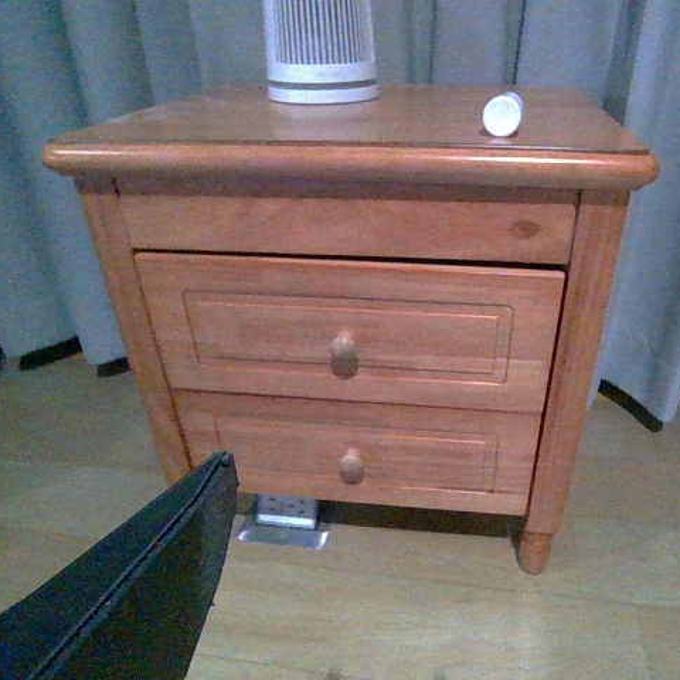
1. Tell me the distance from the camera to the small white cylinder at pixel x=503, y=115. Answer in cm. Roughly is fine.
43 cm
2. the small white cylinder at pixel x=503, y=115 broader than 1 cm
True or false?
True
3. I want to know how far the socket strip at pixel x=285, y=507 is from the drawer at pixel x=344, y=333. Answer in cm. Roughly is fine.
32 cm
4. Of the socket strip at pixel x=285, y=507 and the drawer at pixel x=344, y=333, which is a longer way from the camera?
The socket strip
